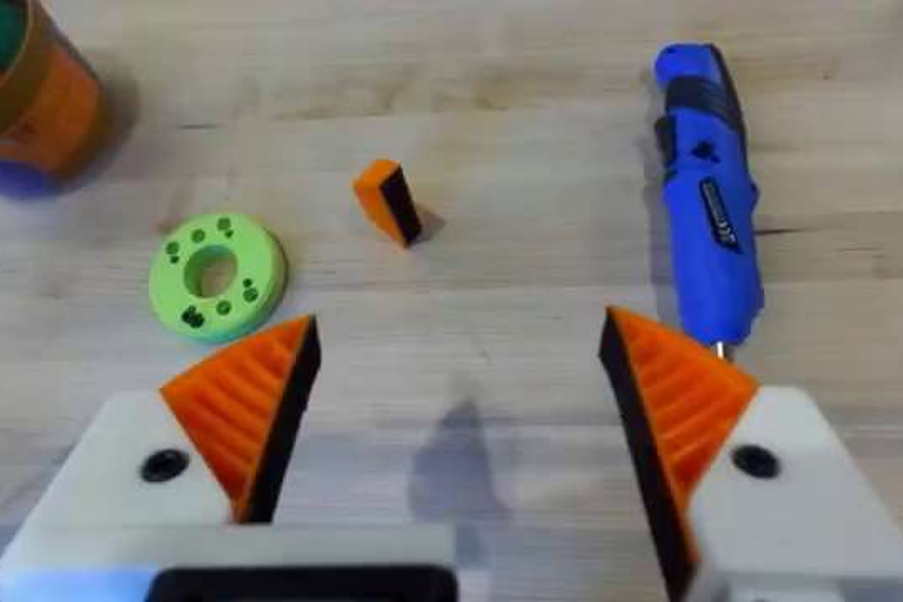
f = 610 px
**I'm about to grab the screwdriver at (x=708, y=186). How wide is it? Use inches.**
The breadth of the screwdriver at (x=708, y=186) is about 2.2 inches.

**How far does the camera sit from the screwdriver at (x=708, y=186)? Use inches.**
Judging by eye, the screwdriver at (x=708, y=186) is 14.4 inches from the camera.

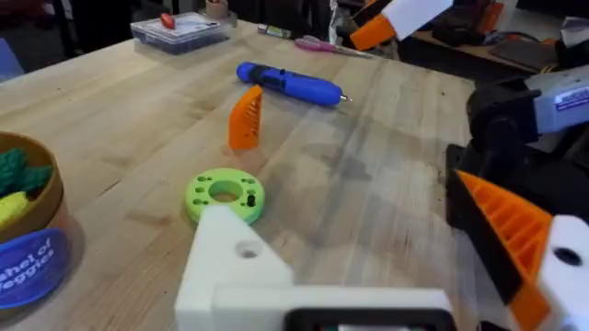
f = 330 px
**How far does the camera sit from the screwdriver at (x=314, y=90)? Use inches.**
Judging by eye, the screwdriver at (x=314, y=90) is 23.8 inches from the camera.

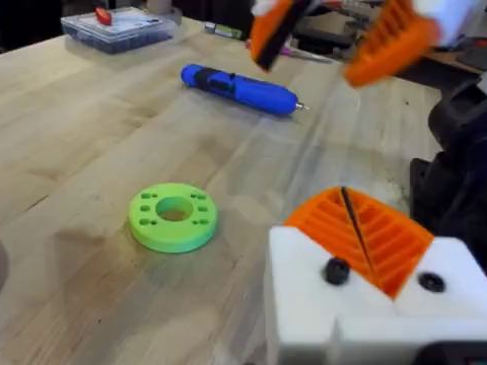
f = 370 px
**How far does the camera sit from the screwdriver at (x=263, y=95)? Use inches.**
Judging by eye, the screwdriver at (x=263, y=95) is 23.7 inches from the camera.

